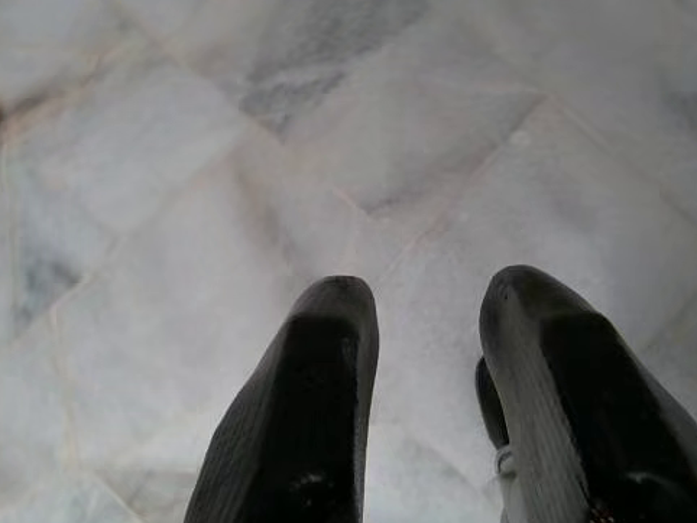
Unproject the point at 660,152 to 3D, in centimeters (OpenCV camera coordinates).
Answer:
(35.5, -12.4, 63.8)

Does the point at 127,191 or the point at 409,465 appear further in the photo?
the point at 127,191

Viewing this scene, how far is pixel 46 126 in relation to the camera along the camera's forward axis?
0.84m

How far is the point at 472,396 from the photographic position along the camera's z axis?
65.7cm

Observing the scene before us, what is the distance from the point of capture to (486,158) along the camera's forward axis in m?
0.68

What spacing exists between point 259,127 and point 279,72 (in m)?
0.08

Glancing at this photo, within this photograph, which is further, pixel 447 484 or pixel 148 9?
pixel 148 9

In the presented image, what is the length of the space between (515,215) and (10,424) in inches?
27.64

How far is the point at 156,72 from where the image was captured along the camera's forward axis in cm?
80.9

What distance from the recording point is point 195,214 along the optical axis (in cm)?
76.3

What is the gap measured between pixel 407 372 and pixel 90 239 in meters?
0.46

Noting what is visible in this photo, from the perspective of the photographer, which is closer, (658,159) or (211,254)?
(658,159)

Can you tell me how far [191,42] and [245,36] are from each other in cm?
7.8

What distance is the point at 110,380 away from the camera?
0.77 m

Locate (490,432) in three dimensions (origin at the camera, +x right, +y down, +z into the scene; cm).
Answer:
(15.9, 19.1, 64.1)

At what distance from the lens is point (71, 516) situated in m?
0.76

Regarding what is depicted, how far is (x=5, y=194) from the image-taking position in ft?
2.76

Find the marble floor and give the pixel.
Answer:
[208, 123]
